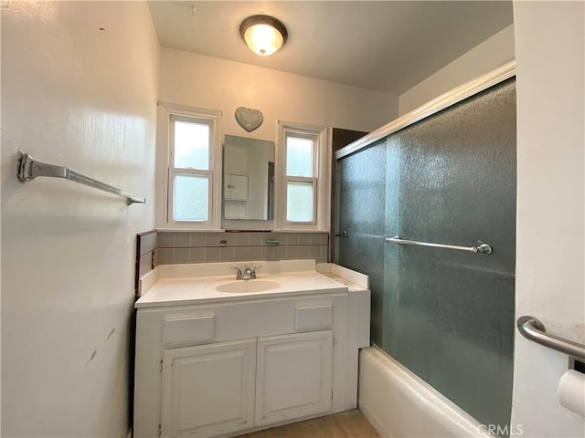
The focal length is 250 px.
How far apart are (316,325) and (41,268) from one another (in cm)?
139

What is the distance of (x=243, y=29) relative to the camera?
5.42 feet

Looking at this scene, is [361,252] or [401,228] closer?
[401,228]

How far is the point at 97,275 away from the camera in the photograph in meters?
0.90

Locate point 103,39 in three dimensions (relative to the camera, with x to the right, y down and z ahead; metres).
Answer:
(-0.69, -0.65, 0.91)

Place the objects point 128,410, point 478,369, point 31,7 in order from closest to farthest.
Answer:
point 31,7
point 478,369
point 128,410

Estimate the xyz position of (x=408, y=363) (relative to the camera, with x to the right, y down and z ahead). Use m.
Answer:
(0.69, 0.87, 1.50)

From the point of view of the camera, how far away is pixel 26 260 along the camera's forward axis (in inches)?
21.4

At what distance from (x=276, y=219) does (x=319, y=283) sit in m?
0.66

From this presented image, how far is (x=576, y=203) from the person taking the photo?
0.50 m

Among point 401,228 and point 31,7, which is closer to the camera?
point 31,7

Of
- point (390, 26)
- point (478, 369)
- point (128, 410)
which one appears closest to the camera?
point (478, 369)

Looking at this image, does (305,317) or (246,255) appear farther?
(246,255)

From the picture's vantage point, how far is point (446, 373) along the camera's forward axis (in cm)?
126

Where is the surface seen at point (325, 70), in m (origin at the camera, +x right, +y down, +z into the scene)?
(0.28, -1.27, 2.13)

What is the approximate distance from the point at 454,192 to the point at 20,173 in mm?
1527

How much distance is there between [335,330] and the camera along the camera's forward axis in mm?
1667

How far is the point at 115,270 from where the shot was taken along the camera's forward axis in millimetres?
1084

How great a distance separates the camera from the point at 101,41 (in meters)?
0.89

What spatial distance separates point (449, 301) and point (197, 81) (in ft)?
7.37

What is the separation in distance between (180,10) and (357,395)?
9.05 ft

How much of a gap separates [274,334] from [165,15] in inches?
83.4

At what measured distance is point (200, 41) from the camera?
181cm
